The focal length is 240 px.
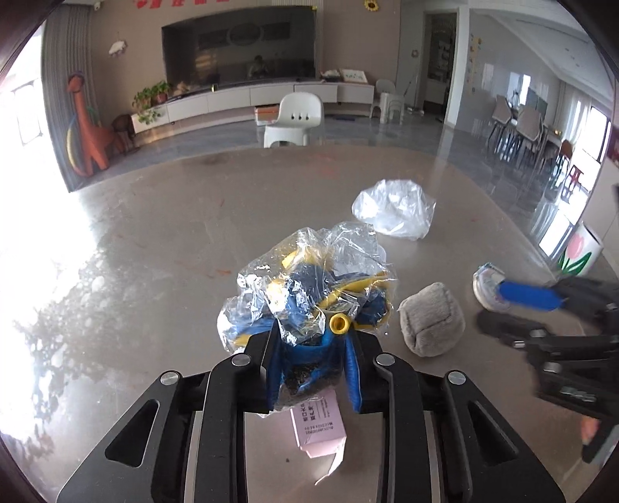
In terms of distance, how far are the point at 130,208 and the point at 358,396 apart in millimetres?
429

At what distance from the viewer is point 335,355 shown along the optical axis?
0.10 metres

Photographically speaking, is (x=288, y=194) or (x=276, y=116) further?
(x=276, y=116)

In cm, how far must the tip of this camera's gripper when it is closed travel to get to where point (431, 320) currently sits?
9.0

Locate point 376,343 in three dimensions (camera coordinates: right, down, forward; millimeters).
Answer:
(26, 33, 88)

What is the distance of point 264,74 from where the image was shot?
6.094 ft

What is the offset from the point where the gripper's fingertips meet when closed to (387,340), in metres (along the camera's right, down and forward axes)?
(0.063, 0.031, 0.046)

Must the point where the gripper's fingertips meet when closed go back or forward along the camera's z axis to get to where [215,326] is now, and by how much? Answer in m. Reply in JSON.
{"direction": "forward", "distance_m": 0.052}

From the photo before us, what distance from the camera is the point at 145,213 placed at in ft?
1.00

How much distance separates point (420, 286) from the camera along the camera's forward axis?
0.22 m

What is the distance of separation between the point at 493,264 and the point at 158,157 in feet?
7.69

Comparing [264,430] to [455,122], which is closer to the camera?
[264,430]

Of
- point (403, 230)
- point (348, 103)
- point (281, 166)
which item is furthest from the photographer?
point (348, 103)

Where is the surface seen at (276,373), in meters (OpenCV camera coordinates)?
(-0.013, 0.043, 0.082)

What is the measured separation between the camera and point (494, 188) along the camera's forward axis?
1350 mm

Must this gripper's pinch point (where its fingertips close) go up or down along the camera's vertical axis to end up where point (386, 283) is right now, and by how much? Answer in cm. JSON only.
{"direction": "up", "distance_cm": 2.2}

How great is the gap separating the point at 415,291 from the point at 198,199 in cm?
31.7

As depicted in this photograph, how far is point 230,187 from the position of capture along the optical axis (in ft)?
1.13

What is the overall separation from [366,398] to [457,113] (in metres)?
3.99

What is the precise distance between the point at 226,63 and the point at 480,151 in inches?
116.22

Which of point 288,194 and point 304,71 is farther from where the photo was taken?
point 304,71

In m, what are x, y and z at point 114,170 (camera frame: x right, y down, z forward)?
(-1.916, -0.875, 1.614)

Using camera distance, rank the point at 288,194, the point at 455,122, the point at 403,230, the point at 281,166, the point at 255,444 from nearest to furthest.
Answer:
the point at 255,444 → the point at 403,230 → the point at 288,194 → the point at 281,166 → the point at 455,122

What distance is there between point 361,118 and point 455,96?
1761mm

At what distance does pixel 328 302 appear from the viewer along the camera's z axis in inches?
4.11

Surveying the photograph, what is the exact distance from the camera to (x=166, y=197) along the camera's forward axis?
333 millimetres

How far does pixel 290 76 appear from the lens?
192.0cm
